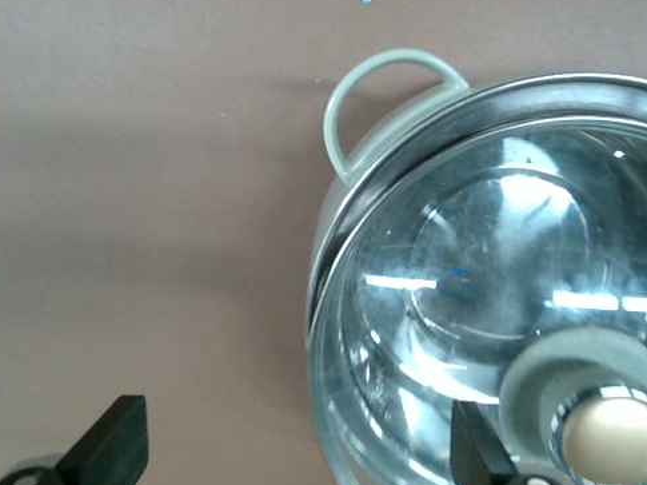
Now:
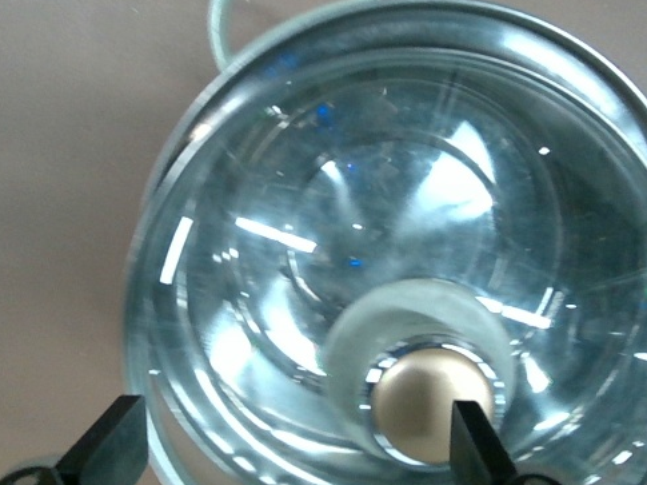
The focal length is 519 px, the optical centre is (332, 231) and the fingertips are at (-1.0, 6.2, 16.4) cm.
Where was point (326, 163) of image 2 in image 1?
[430, 214]
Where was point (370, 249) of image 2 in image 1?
[483, 278]
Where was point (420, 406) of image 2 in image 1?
[610, 448]
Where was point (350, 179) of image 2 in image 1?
[453, 223]
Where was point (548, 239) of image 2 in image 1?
out of view
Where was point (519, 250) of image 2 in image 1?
[620, 246]
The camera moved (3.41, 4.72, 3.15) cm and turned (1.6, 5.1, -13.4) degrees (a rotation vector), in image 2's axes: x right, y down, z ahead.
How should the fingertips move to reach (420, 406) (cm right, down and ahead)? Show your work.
Match in image 1: (610, 448)
Lens distortion: small
With the camera's turn undone = (610, 448) rotated by (-1.6, -5.1, 13.4) degrees = (500, 509)
Parallax in y = 509 − 406 = 103 px
Pixels from centre = 509 − 231 = 278 px
Depth = (focal length × move down − pixels from centre × move ahead) / parallax = (519 × 4.72 − 278 × 3.15) / 103 = (2449.68 − 875.7) / 103 = 1573.98 / 103 = 15.3 cm
Right of the camera = (x − centre x) × depth / focal length = (420 − 332) × 15.3 / 519 = 2.6 cm
Down from the camera = (y − centre y) × depth / focal length = (406 − 231) × 15.3 / 519 = 5.2 cm
From the fingertips = (right, down, depth) − fingertips = (2.6, 5.2, 15.3) − (-1.0, 6.2, 16.4) = (3.6, -1.0, -1.1) cm
Would closing now pinch that exact spot? maybe
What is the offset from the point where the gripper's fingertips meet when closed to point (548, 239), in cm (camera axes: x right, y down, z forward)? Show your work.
Match in image 1: out of view, so can't triangulate
Depth by eye ≈ 30.2 cm
Right of the camera = (x − centre x) × depth / focal length = (548 − 332) × 30.2 / 519 = 12.6 cm
Down from the camera = (y − centre y) × depth / focal length = (239 − 231) × 30.2 / 519 = 0.5 cm
From the fingertips = (right, down, depth) − fingertips = (12.6, 0.5, 30.2) − (-1.0, 6.2, 16.4) = (13.6, -5.7, 13.8) cm
Would closing now pinch that exact spot? no
